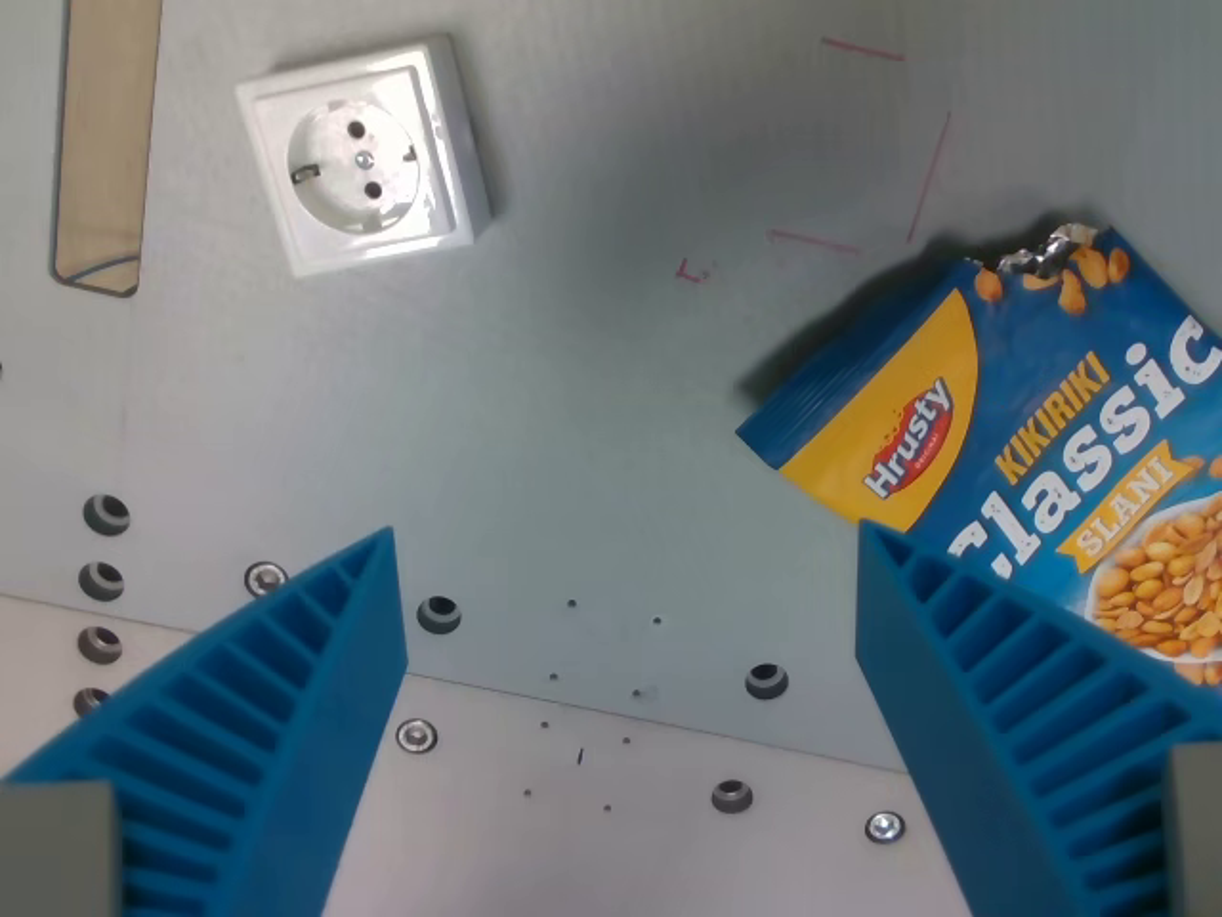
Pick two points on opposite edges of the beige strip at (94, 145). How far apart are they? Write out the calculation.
Physical size ≈ 3.1 cm
Endpoints: (58, 143), (149, 149)
Apparent size = √((149 − 58)² + (149 − 143)²) = 91 px
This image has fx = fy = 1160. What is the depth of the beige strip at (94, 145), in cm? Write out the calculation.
Distance = focal length × physical size ÷ apparent size = 1160 × 3.1 ÷ 91 = 39.5 cm
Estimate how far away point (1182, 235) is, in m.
0.415
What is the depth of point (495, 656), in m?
0.492
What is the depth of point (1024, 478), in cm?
41.8
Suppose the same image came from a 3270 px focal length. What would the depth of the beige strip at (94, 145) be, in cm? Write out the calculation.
Distance = focal length × physical size ÷ apparent size = 3270 × 3.1 ÷ 91 = 111.4 cm
